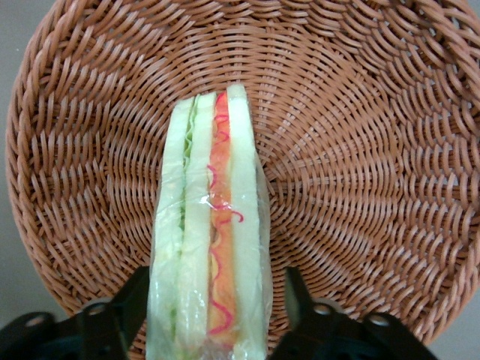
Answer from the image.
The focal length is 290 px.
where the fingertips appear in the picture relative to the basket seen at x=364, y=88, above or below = below
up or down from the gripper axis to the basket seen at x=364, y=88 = up
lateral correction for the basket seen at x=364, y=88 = right
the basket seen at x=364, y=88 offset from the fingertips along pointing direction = 4 centimetres
